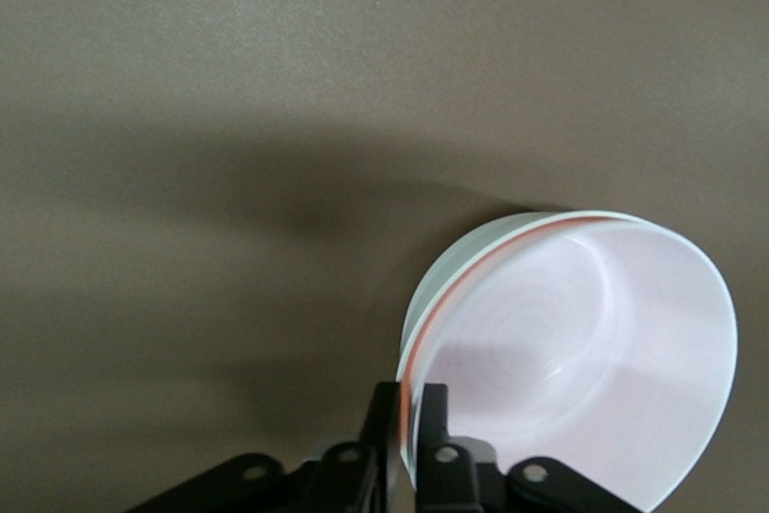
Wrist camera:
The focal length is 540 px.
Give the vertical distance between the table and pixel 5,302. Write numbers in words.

Zero millimetres

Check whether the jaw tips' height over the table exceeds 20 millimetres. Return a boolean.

True

